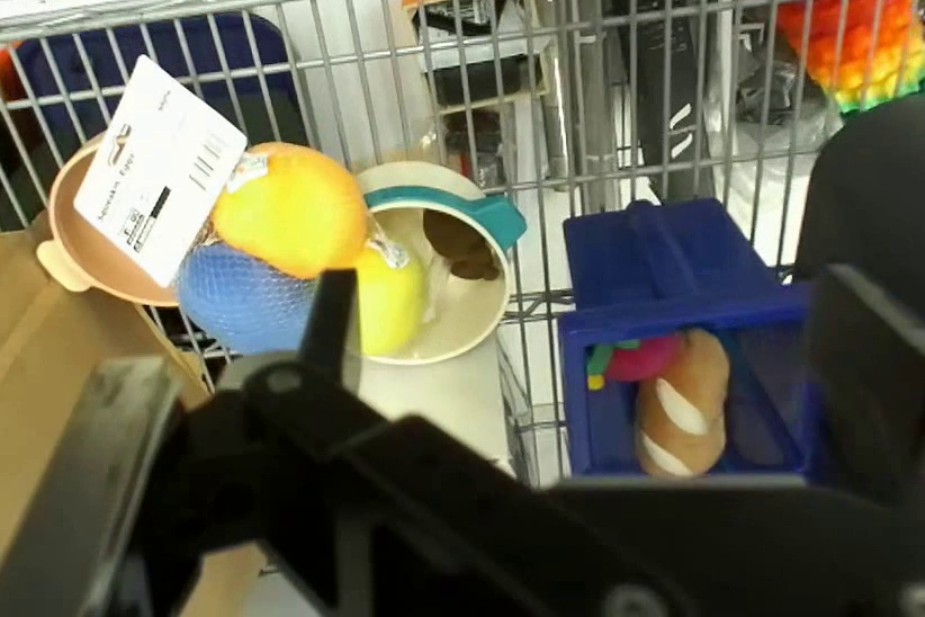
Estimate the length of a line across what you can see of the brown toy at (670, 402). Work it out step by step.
Actual size ≈ 5.6 cm
Opposite edges: (637, 400), (723, 406)
Size in the image = √((723 − 637)² + (406 − 400)²) = 86 px
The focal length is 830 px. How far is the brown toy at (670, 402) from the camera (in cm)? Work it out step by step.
Distance = focal length × actual size / size in the image = 830 × 5.6 / 86 = 54.0 cm
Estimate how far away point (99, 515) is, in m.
0.086
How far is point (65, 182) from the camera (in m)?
0.466
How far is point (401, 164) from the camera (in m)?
0.502
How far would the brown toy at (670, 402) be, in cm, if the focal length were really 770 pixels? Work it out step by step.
Distance = focal length × actual size / size in the image = 770 × 5.6 / 86 = 50.1 cm
